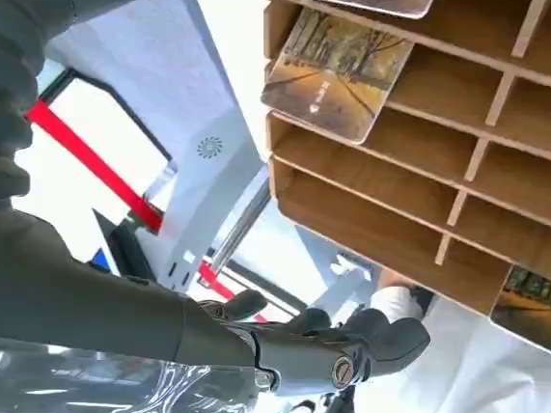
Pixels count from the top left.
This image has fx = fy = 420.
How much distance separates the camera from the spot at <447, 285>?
201 mm
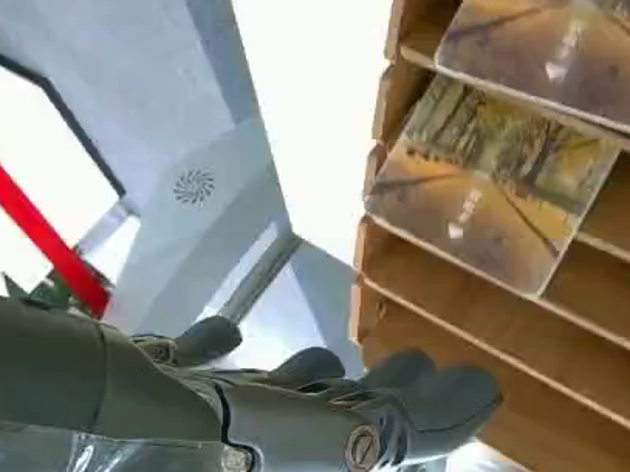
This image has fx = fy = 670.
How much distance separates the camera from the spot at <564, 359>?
206 mm
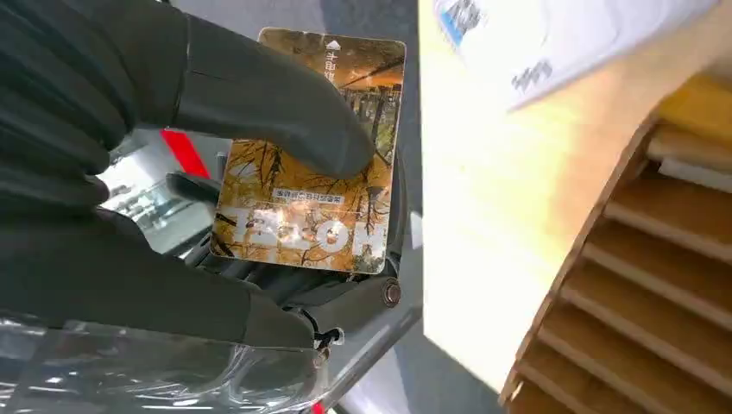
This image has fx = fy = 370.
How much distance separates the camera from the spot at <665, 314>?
169 mm
